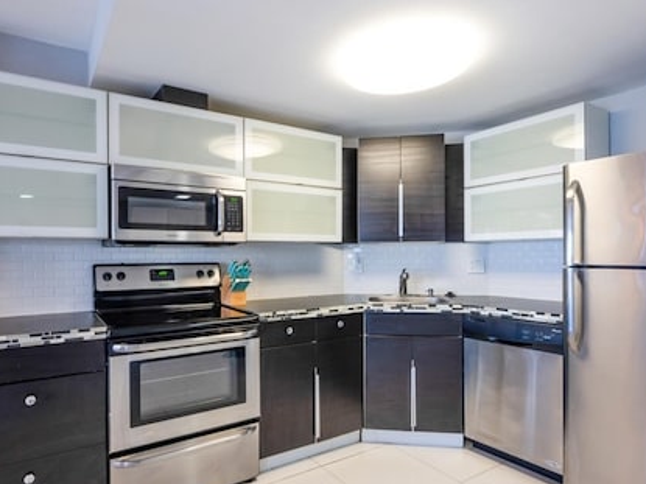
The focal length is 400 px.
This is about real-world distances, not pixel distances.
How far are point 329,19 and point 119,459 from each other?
2.18 meters

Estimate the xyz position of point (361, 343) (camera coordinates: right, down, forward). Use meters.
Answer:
(0.25, 0.69, 2.70)

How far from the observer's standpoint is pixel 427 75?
200cm

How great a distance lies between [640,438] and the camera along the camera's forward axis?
1814mm

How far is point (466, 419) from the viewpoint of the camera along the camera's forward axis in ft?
8.63

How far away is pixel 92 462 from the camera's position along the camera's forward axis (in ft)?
5.70

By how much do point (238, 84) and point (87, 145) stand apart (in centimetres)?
90

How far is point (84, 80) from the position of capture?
222 cm

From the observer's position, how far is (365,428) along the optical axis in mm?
2693

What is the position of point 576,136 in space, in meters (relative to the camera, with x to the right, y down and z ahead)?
(1.46, -0.61, 2.45)

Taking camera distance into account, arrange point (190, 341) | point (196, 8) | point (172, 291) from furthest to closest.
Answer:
point (172, 291)
point (190, 341)
point (196, 8)

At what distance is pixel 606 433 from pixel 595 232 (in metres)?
0.93

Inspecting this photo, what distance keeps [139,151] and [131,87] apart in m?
0.48

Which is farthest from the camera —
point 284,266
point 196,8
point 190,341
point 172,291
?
point 284,266

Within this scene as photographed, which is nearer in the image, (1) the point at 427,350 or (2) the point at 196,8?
(2) the point at 196,8

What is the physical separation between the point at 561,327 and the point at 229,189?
200 centimetres

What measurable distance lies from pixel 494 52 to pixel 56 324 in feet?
8.15

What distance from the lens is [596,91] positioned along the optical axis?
257 cm

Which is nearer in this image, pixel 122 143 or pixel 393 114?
pixel 122 143

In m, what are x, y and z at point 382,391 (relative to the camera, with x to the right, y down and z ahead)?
(0.39, 1.00, 2.68)

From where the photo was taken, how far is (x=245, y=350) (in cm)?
219

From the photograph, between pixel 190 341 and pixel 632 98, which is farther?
pixel 632 98

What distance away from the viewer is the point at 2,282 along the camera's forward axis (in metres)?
1.98
